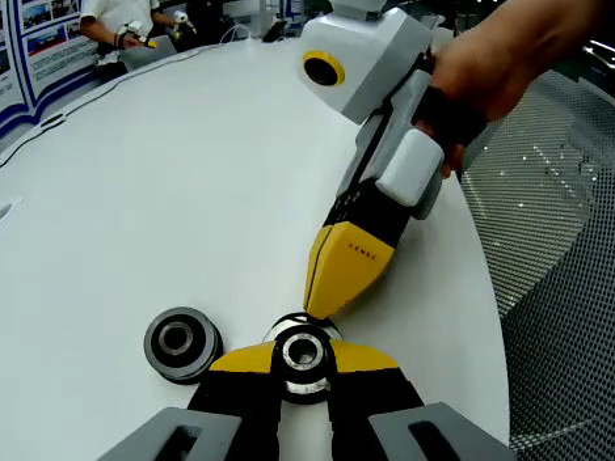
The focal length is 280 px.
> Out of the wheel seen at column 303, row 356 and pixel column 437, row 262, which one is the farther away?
Pixel column 437, row 262 is the more distant one.
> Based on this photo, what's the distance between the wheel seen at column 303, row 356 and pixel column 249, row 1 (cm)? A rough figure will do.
Somewhere around 340 cm.
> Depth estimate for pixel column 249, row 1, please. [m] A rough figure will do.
Approximately 2.25 m.
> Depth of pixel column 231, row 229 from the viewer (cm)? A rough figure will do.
21 cm or so.
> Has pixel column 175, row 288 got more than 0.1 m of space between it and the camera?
yes
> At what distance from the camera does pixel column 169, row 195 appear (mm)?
Maybe 240 mm.
